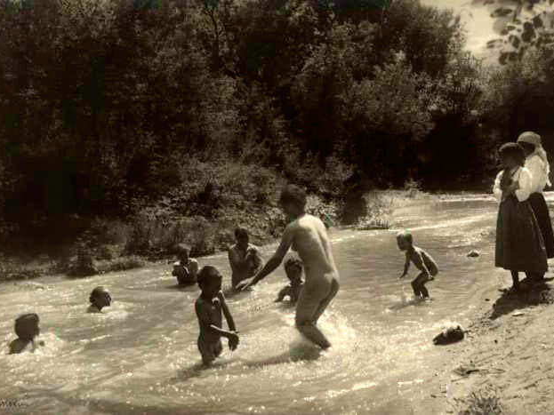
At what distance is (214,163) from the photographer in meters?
20.8

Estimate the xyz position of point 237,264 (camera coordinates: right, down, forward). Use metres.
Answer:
(-0.65, 0.95, 10.30)

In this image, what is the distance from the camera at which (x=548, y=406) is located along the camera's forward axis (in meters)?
4.04

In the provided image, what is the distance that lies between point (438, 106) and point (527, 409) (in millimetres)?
34013

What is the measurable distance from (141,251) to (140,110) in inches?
227

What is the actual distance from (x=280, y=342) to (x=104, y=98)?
541 inches

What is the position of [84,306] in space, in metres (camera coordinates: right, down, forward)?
(-3.20, 1.64, 10.42)

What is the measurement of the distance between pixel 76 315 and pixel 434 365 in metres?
6.08

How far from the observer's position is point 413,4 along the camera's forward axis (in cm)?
3906

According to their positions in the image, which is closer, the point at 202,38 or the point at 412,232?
the point at 412,232

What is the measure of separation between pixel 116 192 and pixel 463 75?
27080 mm

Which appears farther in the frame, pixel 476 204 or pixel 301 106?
pixel 301 106

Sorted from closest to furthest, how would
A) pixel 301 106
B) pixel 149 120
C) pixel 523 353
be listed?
pixel 523 353 < pixel 149 120 < pixel 301 106

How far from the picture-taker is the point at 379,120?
30.1 m

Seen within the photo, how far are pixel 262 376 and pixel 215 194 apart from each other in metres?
13.4

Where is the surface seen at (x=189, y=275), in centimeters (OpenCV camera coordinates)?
(-158, 124, 1128)

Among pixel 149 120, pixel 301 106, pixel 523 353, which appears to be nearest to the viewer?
pixel 523 353

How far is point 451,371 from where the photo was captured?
17.5ft

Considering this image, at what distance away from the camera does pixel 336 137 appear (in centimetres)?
2962

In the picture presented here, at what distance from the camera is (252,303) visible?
9526 mm

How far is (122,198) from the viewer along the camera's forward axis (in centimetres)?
1826

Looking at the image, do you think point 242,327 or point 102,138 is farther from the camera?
point 102,138

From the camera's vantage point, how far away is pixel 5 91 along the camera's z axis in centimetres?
1755
